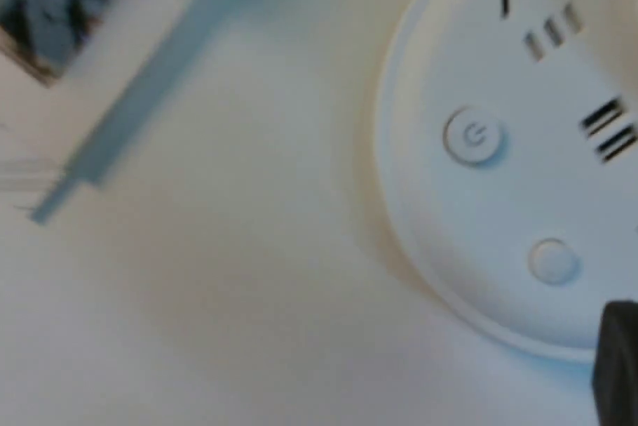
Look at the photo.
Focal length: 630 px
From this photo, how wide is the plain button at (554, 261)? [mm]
Roughly 15 millimetres
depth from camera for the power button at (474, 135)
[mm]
Roughly 171 millimetres
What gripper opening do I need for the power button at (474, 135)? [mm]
Roughly 16 millimetres
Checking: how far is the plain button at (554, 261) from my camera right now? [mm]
Roughly 178 millimetres
